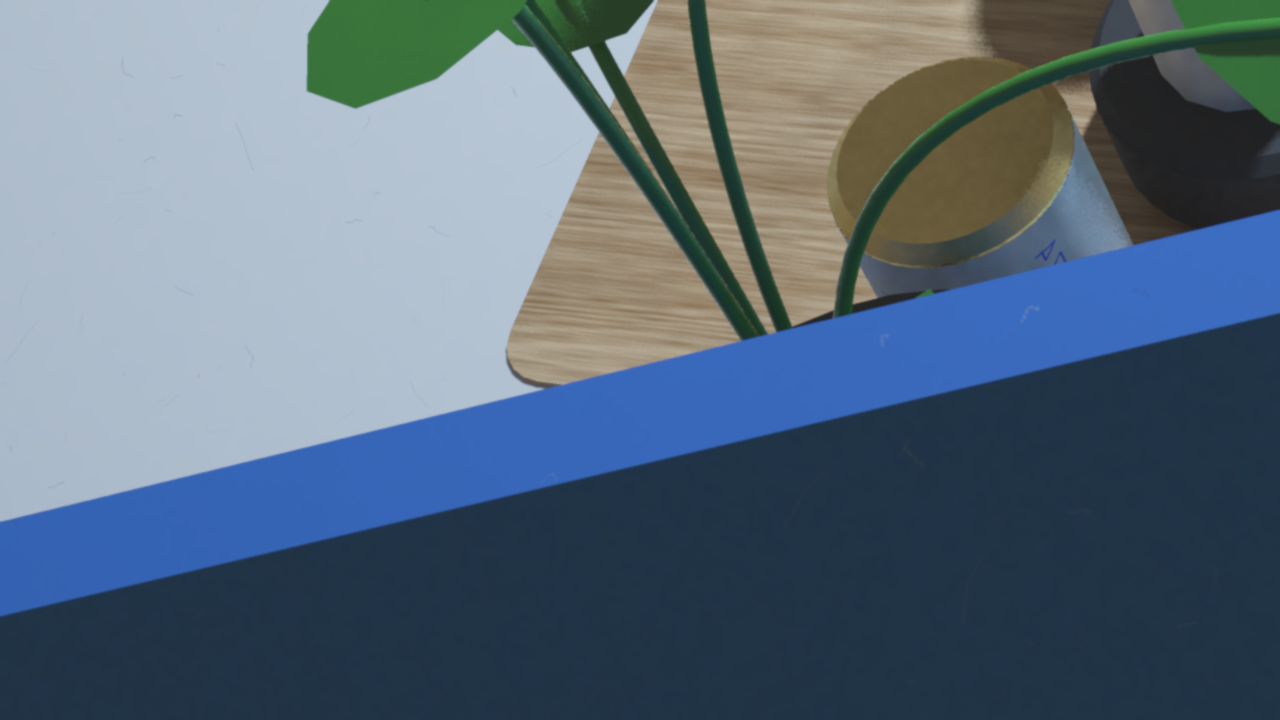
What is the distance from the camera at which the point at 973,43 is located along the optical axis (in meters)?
1.303

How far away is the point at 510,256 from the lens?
52.17 inches

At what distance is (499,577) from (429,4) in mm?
120

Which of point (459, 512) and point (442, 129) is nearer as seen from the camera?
point (459, 512)

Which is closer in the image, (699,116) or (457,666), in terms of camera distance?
(457,666)

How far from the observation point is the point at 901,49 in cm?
131.2

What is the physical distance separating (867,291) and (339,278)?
6.96 inches

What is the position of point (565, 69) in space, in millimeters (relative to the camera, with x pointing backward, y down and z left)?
(-876, -58, 15)

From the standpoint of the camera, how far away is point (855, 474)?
72.2 centimetres

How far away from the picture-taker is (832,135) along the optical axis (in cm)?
130.3

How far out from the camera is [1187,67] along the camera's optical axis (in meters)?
1.200

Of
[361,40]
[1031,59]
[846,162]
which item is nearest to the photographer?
[361,40]

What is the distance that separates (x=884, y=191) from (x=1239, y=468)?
20.5cm

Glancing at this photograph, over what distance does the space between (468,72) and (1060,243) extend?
0.311 meters

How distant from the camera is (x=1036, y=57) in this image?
50.85 inches

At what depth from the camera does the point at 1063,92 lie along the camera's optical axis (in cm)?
128.0

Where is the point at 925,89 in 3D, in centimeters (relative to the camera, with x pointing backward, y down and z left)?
(-113.6, -7.0, -7.4)

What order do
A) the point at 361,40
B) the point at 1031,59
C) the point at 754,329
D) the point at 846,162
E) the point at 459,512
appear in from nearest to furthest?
the point at 459,512 < the point at 361,40 < the point at 754,329 < the point at 846,162 < the point at 1031,59

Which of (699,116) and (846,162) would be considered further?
(699,116)

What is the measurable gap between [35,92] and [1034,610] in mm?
747

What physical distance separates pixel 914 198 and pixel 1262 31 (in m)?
0.277

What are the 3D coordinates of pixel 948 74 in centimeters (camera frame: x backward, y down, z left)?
(-113.6, -7.4, -8.0)

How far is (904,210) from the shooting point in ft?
3.659
